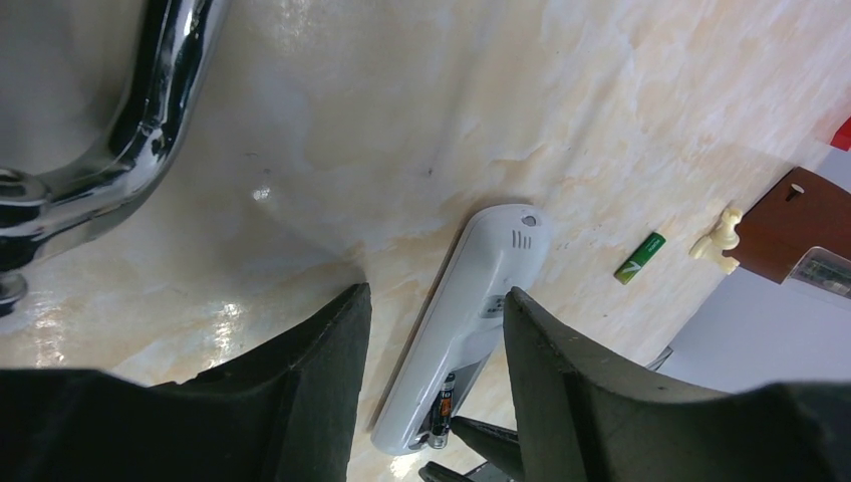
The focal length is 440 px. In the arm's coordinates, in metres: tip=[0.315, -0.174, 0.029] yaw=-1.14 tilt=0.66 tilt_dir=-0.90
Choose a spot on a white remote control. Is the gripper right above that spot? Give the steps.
White remote control: pixel (472, 311)
Where the gripper would land: (405, 270)
Gap right in the image ≈ 0.017 m
Gap up in the image ≈ -0.018 m
Image right, in the arm's axes = (cos(yaw), sin(yaw)) = (cos(-1.14), sin(-1.14)) = (0.418, -0.909)
Image up, in the arm's axes = (-sin(yaw), cos(yaw)) = (0.909, 0.418)
Move = gap right × image right + gap up × image up = 0.017 × (0.418, -0.909) + (-0.018) × (0.909, 0.418) = (-0.009, -0.023) m
New position = tip + move = (0.315, -0.174) + (-0.009, -0.023) = (0.306, -0.197) m
Length of the move = √((-0.009)² + (-0.023)²) = 0.025 m
Lined up (within 0.02 m)? 0.025 ≥ 0.02, so no
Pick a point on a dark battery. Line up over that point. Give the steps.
Dark battery: pixel (442, 404)
Where the gripper would land: (405, 270)
Gap right in the image ≈ 0.005 m
Gap up in the image ≈ -0.076 m
Image right, in the arm's axes = (cos(yaw), sin(yaw)) = (cos(-1.14), sin(-1.14)) = (0.418, -0.909)
Image up, in the arm's axes = (-sin(yaw), cos(yaw)) = (0.909, 0.418)
Move = gap right × image right + gap up × image up = 0.005 × (0.418, -0.909) + (-0.076) × (0.909, 0.418) = (-0.067, -0.036) m
New position = tip + move = (0.315, -0.174) + (-0.067, -0.036) = (0.248, -0.210) m
Length of the move = √((-0.067)² + (-0.036)²) = 0.076 m
Lined up before the move (within 0.02 m)? 0.076 ≥ 0.02, so no
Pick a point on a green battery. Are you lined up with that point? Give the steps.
Green battery: pixel (640, 257)
Where the gripper would land: (405, 270)
Gap right in the image ≈ 0.193 m
Gap up in the image ≈ -0.099 m, after correcting for the viewing angle (in raw pixels, the point is above the landing spot)
Image right, in the arm's axes = (cos(yaw), sin(yaw)) = (cos(-1.14), sin(-1.14)) = (0.418, -0.909)
Image up, in the arm's axes = (-sin(yaw), cos(yaw)) = (0.909, 0.418)
Move = gap right × image right + gap up × image up = 0.193 × (0.418, -0.909) + (-0.099) × (0.909, 0.418) = (-0.009, -0.217) m
New position = tip + move = (0.315, -0.174) + (-0.009, -0.217) = (0.306, -0.391) m
Length of the move = √((-0.009)² + (-0.217)²) = 0.217 m
Lined up (within 0.02 m)? 0.217 ≥ 0.02, so no
